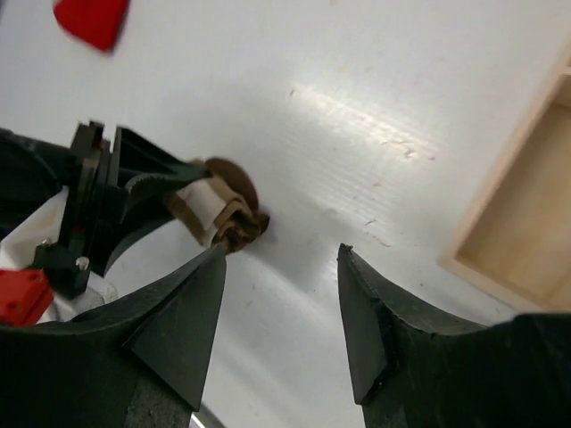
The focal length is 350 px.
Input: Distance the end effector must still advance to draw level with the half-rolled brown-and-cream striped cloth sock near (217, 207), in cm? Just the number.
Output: 8.1
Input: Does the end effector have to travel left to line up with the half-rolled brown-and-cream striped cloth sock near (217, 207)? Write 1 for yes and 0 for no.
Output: 1
